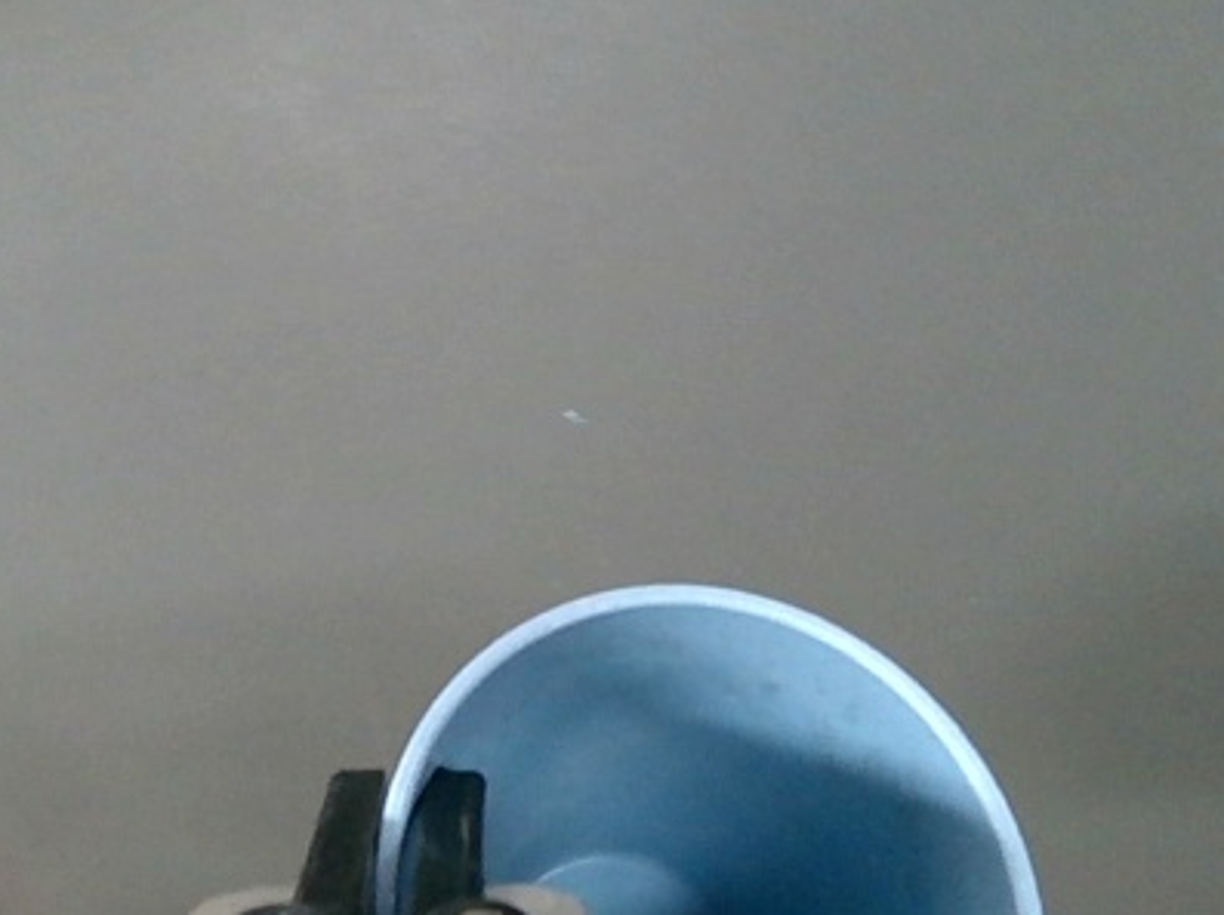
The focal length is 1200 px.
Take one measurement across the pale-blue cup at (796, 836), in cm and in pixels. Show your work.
Real size ≈ 7.8 cm
Edges: (388, 810), (1028, 851)
Apparent size = √((1028 − 388)² + (851 − 810)²) = 641 px
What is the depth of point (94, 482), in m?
0.62
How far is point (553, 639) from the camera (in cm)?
16.8
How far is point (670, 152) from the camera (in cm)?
47.6
